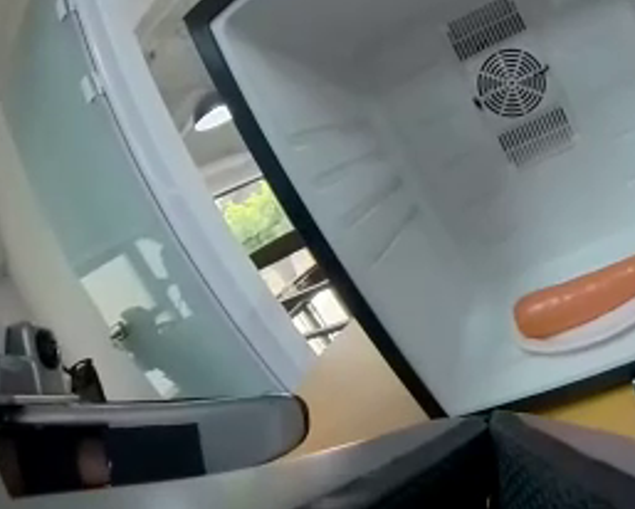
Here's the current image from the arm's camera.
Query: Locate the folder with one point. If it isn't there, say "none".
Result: none
